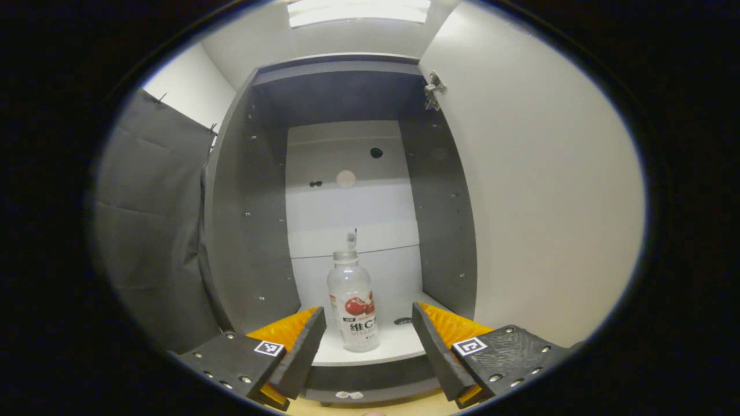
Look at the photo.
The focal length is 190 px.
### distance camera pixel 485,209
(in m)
Estimated at 0.218 m.

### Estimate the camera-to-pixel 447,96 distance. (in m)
Somewhere near 0.239 m.

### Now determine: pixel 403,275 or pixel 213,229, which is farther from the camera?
Pixel 403,275 is further away.

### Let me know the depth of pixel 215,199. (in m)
Close to 0.181 m.

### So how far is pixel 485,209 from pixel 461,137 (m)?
Straight line: 0.131 m.

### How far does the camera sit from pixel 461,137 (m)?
Somewhere near 0.241 m.

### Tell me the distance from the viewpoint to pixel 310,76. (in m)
Its depth is about 0.268 m.

